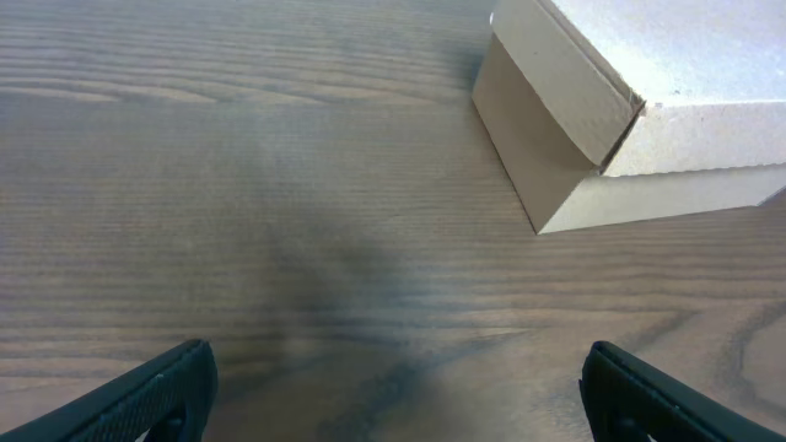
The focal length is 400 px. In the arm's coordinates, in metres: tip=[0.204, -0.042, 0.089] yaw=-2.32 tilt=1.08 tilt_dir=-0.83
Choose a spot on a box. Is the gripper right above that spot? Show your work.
Box: at (629, 93)
Spot straight below the gripper: (358, 427)
Offset right in the picture ≈ 0.101 m
Offset up in the picture ≈ 0.117 m
Picture right, in the arm's axes = (cos(yaw), sin(yaw)) = (cos(-2.32), sin(-2.32)) = (-0.681, -0.732)
Picture up, in the arm's axes = (-sin(yaw), cos(yaw)) = (0.732, -0.681)
Move = offset right · picture right + offset up · picture up = 0.101 · (-0.681, -0.732) + 0.117 · (0.732, -0.681) = (0.017, -0.154) m
Target = tip + move = (0.204, -0.042) + (0.017, -0.154) = (0.221, -0.196) m
Length of the move = √(0.017² + (-0.154)²) = 0.155 m
Lined up (within 0.02 m)? 0.155 ≥ 0.02, so no
